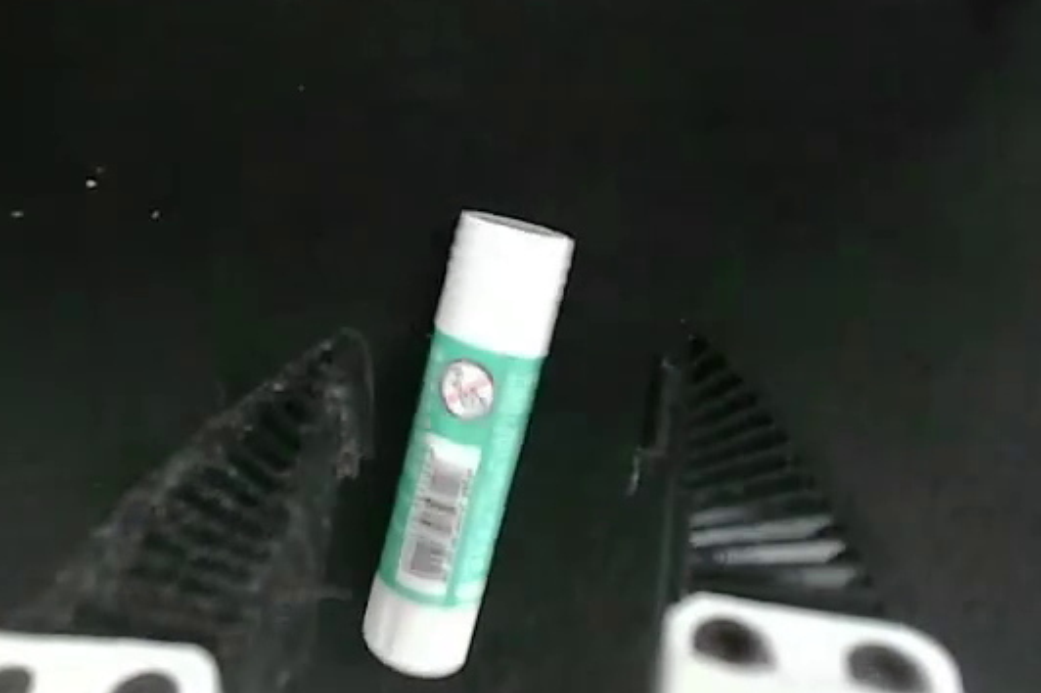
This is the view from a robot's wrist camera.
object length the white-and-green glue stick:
3 inches
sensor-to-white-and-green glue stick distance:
6 inches
